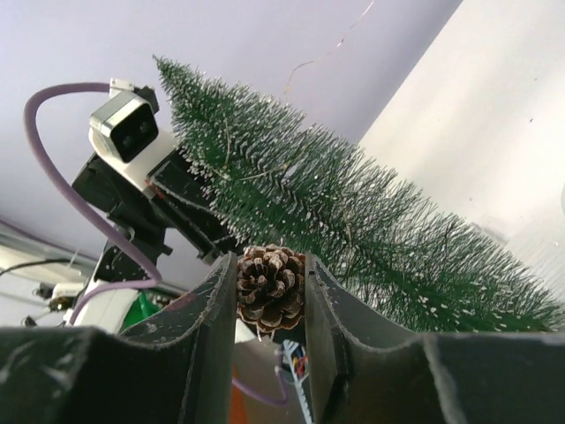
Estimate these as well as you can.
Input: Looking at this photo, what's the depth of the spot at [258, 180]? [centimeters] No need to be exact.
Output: 22 centimeters
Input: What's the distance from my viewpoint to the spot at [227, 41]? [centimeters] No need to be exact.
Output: 61 centimeters
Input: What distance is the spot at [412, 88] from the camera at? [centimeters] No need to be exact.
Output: 61 centimeters
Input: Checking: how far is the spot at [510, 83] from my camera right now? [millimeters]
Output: 447 millimeters
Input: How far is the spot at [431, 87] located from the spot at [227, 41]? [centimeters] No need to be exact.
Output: 36 centimeters
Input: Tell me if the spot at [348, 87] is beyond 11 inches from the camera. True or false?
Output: true
